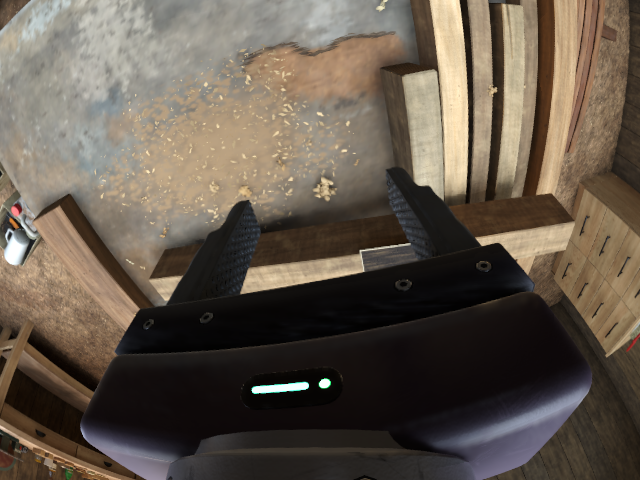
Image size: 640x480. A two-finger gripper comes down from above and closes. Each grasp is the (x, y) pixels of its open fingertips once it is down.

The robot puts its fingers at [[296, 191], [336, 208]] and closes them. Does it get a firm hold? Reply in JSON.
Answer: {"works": false, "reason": "misses"}

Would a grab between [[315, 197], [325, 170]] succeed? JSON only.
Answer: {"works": true}

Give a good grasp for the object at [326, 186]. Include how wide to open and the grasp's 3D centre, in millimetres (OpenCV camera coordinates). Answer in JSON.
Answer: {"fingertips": [[306, 193], [341, 182]], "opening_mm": 55, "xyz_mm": [6, -78, 449]}

